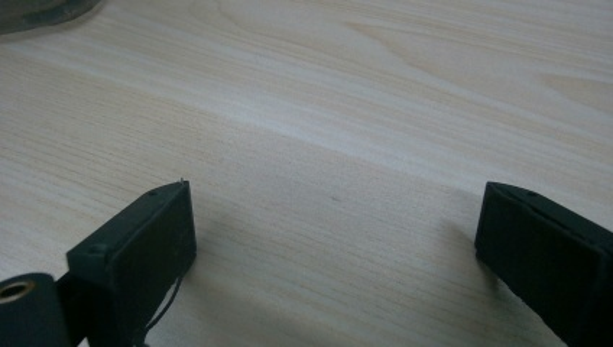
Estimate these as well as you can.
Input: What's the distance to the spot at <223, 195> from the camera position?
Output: about 10.8 cm
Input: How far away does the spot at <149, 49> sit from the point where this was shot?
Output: about 14.2 cm
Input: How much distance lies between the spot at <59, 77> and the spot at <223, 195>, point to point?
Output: about 9.6 cm
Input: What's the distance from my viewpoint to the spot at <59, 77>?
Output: about 13.4 cm
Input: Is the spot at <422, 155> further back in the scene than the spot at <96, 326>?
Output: yes
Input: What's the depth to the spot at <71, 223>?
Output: about 10.3 cm
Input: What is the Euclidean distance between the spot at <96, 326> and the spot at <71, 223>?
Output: about 6.6 cm
